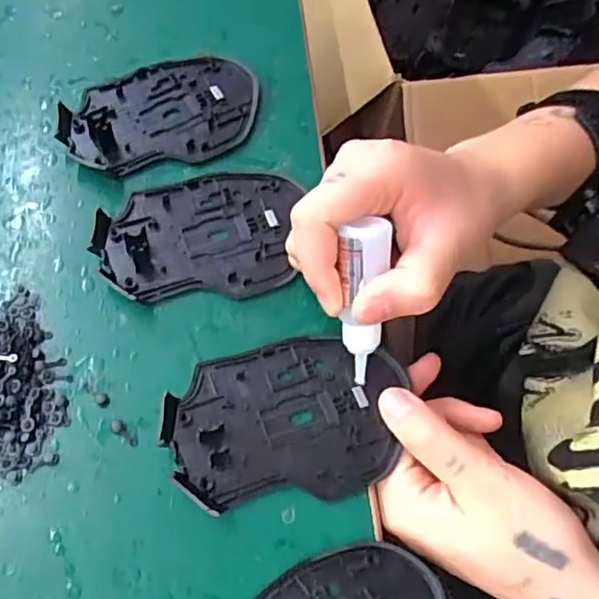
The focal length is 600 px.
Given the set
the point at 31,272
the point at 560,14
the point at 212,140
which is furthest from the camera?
the point at 560,14

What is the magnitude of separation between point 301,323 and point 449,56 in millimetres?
498

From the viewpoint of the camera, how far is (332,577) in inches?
9.88

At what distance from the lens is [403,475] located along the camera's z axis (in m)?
0.274

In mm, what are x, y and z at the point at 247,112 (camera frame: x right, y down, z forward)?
(-33, -108, 349)

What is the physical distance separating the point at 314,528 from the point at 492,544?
72 mm

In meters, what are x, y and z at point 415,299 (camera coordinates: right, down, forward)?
(0.044, 0.000, 0.249)

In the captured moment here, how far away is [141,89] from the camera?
34.5 cm

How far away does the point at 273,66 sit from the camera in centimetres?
37.6

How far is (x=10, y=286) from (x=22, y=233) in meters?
0.031

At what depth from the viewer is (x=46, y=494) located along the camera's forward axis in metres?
0.247

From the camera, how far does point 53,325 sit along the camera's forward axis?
279 millimetres

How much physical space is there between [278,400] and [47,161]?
18.4cm

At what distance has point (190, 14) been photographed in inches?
15.17

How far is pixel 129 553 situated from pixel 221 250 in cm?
15.2

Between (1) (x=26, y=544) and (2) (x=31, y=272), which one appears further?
(2) (x=31, y=272)

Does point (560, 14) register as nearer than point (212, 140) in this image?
No

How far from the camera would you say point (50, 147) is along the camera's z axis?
12.67 inches

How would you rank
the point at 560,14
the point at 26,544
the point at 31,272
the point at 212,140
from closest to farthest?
the point at 26,544
the point at 31,272
the point at 212,140
the point at 560,14

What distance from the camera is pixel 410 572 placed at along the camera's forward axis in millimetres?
255

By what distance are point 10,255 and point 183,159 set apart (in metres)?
0.108

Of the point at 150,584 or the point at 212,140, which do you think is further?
the point at 212,140

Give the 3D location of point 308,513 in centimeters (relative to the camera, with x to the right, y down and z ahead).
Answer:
(0.2, 9.5, 26.5)
